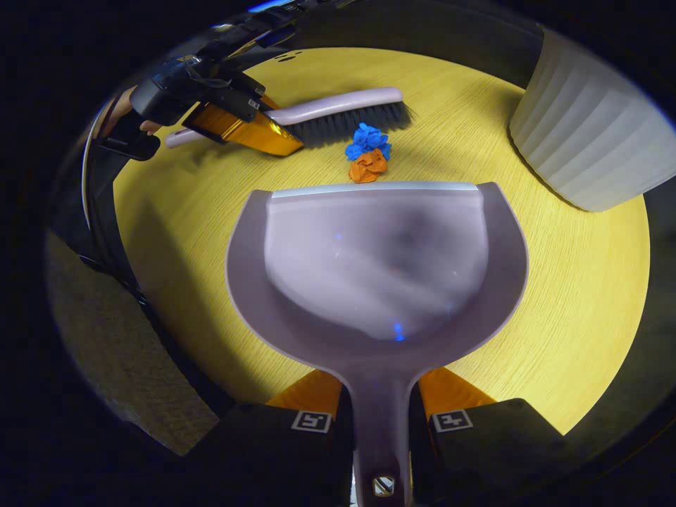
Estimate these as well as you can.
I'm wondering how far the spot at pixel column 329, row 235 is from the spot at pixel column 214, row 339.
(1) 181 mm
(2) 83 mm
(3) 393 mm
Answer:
1
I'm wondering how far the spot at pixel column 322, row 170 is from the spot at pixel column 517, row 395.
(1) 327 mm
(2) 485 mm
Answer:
1
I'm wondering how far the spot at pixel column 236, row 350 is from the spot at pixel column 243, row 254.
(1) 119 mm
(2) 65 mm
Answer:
1
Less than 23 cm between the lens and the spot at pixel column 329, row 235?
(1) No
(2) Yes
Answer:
2
